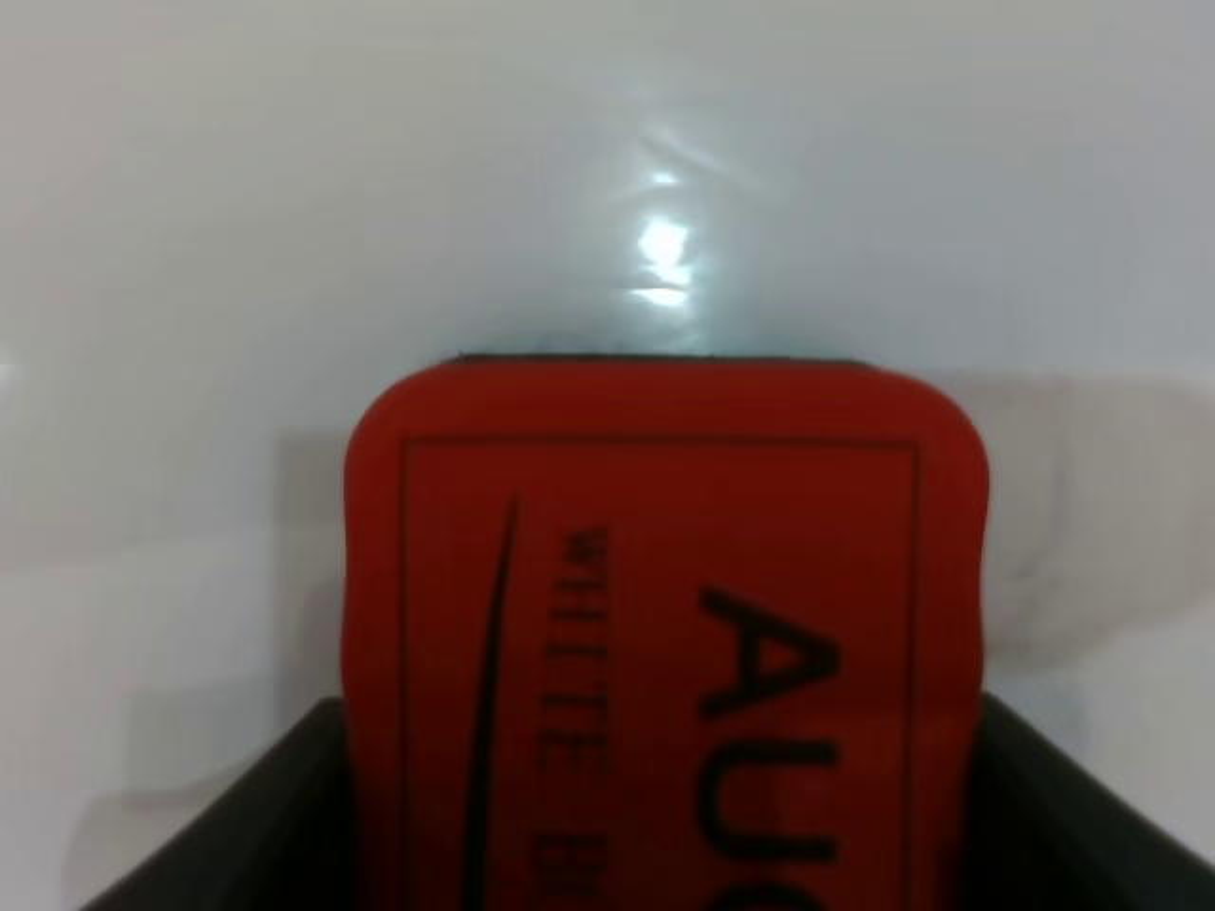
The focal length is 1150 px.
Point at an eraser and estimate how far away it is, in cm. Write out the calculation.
Pixel: (667, 568)
Edge pixels: (344, 633), (980, 633)
Apparent size = 980 - 344 = 636 px
Physical size ~ 5.0 cm
Distance = focal length * physical size / apparent size = 1150 * 5.0 / 636 = 9.0 cm
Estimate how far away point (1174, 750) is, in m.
0.123
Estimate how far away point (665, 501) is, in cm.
8.9
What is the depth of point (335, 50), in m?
0.113
